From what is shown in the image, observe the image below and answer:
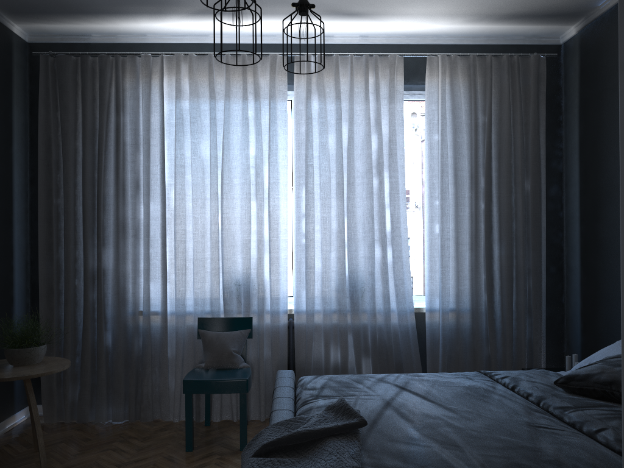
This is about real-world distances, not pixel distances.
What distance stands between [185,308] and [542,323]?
2.74 m

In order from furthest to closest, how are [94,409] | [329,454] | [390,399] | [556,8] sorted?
[94,409]
[556,8]
[390,399]
[329,454]

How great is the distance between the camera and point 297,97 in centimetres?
413

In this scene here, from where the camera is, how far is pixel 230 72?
13.4ft

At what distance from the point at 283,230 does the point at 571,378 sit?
89.1 inches

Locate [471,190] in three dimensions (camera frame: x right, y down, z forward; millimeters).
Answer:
(1231, -402, 4158)

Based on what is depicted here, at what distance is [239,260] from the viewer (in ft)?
13.5

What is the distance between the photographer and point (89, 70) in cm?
408

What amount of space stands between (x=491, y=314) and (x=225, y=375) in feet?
6.71

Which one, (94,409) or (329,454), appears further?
(94,409)

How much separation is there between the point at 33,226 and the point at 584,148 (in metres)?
4.31

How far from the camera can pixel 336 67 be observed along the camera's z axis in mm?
4089

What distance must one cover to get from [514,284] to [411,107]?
1.69 m

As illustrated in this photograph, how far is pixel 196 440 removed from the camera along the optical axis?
3691 mm

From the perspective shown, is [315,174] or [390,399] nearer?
[390,399]

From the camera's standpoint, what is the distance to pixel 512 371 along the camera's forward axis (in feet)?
10.2

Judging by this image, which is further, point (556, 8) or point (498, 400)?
point (556, 8)

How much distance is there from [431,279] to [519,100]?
4.98 feet

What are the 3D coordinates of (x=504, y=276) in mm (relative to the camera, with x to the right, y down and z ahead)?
(1476, 259, 4148)

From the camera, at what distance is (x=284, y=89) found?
413cm

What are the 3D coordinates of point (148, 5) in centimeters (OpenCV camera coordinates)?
(-114, -165, 376)

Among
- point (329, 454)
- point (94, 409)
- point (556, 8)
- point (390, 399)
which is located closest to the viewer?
point (329, 454)

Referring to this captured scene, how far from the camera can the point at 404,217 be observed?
4135 millimetres
